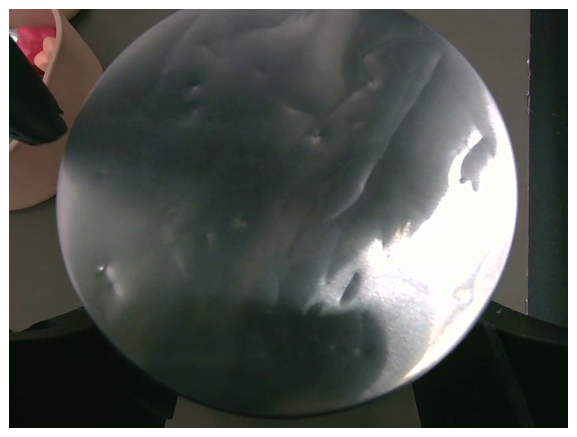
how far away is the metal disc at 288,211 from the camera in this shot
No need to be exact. 61mm.
